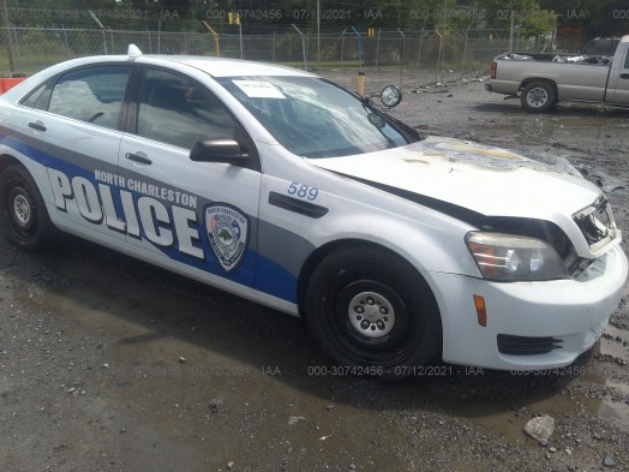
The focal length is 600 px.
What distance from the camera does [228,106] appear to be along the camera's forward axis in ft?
12.1

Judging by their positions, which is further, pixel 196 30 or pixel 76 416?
pixel 196 30

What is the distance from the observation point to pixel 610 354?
367 centimetres

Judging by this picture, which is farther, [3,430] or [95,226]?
[95,226]

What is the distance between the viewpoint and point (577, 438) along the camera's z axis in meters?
2.90

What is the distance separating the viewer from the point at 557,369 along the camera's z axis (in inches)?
134

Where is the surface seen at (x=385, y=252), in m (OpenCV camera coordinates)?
(0.36, 0.09, 3.07)

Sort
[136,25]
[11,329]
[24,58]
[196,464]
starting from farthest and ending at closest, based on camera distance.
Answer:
[136,25] → [24,58] → [11,329] → [196,464]

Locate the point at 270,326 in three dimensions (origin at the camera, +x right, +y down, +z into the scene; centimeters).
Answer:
(-29, 59, 394)

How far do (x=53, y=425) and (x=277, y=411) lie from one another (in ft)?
3.58

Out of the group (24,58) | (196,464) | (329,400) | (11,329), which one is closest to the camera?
(196,464)

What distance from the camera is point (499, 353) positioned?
298 centimetres

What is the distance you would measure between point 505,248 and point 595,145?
868cm

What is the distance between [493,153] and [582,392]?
5.51 ft

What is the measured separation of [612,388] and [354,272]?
1.56 metres

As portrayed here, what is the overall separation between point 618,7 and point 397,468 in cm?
6519

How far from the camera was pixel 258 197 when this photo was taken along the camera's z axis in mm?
3435

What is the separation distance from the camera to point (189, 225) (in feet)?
12.2

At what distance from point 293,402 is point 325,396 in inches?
7.0

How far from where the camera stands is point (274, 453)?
275 cm

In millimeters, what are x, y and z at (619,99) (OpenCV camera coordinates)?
(7126, -3197, 14110)

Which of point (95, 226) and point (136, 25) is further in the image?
point (136, 25)

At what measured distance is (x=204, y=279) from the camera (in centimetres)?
379
